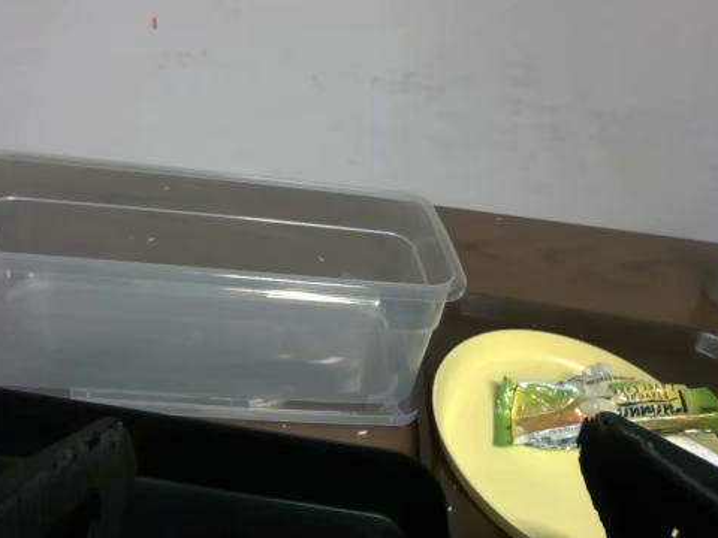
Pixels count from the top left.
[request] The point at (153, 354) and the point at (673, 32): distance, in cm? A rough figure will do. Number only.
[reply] 60
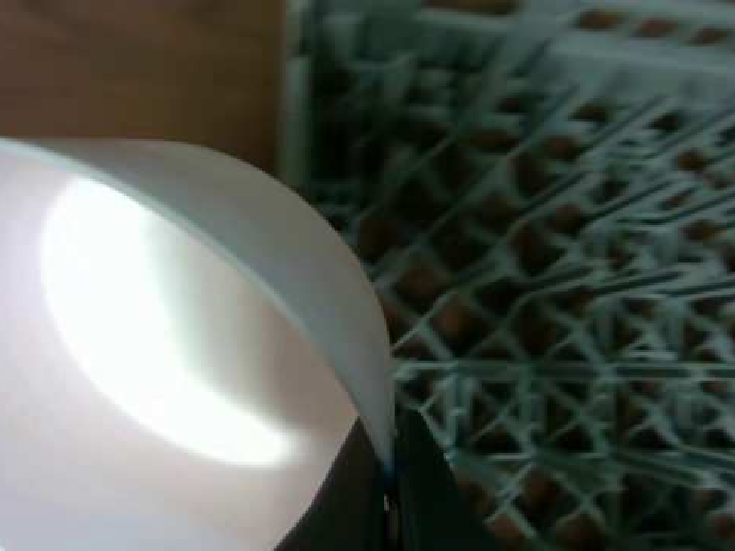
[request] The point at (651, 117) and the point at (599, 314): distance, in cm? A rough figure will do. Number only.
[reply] 15
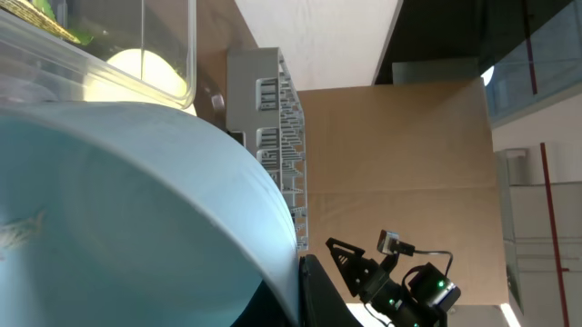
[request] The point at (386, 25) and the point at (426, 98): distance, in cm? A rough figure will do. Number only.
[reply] 42
